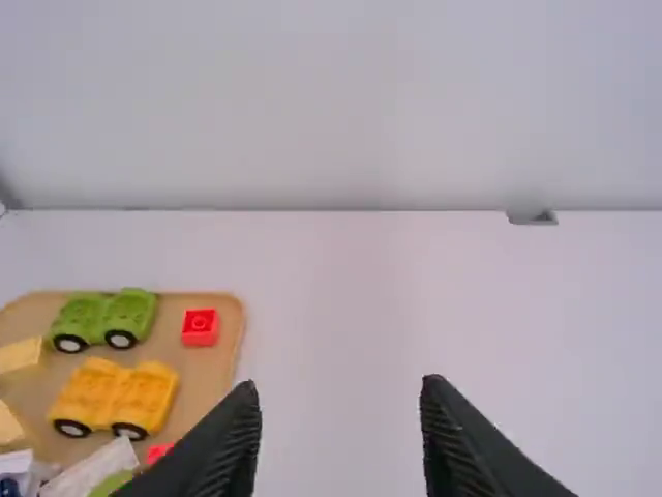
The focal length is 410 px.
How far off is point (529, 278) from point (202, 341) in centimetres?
36.9

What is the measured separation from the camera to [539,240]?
52.0 centimetres

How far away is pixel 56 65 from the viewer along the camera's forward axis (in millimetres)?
476

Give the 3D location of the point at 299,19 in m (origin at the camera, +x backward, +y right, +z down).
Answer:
(-0.439, -0.044, -0.255)

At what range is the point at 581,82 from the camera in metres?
0.475

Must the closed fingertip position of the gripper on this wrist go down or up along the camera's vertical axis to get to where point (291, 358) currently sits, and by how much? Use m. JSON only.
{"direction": "down", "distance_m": 0.069}

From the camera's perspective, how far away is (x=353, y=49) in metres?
0.458

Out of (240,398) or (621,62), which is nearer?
(240,398)

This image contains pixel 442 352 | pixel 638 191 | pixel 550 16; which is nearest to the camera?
pixel 442 352

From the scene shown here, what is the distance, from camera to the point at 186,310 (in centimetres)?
41.0

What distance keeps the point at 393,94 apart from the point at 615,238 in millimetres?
343

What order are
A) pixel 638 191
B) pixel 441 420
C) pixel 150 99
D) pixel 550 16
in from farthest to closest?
pixel 638 191 > pixel 150 99 > pixel 550 16 > pixel 441 420

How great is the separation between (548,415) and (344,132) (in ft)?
1.274

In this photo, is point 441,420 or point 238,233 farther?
point 238,233

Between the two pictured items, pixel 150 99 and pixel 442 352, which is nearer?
pixel 442 352

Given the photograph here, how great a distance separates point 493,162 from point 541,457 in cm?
36.8

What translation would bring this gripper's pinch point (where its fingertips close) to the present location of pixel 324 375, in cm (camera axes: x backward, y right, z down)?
(-28.5, -1.5, 8.1)

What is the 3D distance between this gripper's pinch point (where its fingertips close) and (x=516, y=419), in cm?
31.3

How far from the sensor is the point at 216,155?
550 millimetres

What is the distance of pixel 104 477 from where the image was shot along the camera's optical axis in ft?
0.970

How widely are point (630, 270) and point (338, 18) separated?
44.6cm

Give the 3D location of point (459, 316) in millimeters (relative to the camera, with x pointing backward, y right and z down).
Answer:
(-430, 128, 68)

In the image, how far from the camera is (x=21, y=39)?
0.458m

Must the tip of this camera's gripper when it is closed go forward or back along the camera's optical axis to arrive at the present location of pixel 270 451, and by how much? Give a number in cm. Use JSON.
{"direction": "forward", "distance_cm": 23.4}

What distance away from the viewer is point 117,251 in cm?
51.5

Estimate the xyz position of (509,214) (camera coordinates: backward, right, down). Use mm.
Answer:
(-561, 236, -52)

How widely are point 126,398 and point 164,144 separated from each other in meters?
0.341
